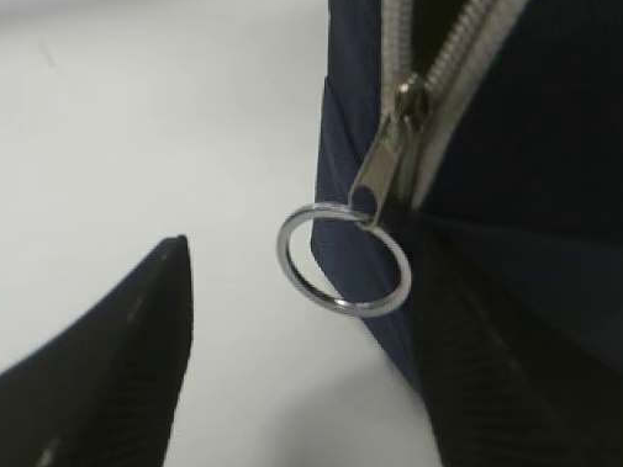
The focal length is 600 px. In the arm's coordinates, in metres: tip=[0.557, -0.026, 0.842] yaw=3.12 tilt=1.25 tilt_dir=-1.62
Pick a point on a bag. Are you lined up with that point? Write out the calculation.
Bag: pixel (601, 123)
Going straight down, the gripper lands at: (269, 457)
Offset right in the image ~ 0.047 m
Offset up in the image ~ 0.005 m
Image right, in the arm's axes = (cos(yaw), sin(yaw)) = (cos(3.12), sin(3.12)) = (-1.000, 0.022)
Image up, in the arm's axes = (-sin(yaw), cos(yaw)) = (-0.022, -1.000)
Move = offset right * image right + offset up * image up = 0.047 * (-1.000, 0.022) + 0.005 * (-0.022, -1.000) = (-0.047, -0.004) m
Target = tip + move = (0.557, -0.026) + (-0.047, -0.004) = (0.510, -0.030) m
Distance to move = sqrt((-0.047)**2 + (-0.004)**2) = 0.047 m
Lined up (within 0.02 m)? 0.047 >= 0.02, so no
